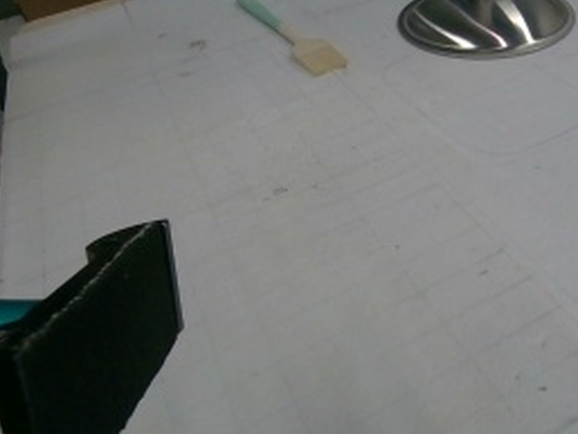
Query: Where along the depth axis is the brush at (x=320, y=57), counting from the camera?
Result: About 395mm.
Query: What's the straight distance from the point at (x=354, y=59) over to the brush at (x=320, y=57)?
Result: About 27mm.
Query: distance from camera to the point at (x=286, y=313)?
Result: About 228mm.
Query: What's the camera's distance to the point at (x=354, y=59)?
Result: About 390mm.
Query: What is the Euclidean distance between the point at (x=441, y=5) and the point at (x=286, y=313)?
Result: About 323mm.
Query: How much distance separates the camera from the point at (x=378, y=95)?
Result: About 344mm.
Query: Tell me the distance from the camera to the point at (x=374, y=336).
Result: About 209mm.
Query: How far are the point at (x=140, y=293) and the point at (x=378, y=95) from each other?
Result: About 291mm.
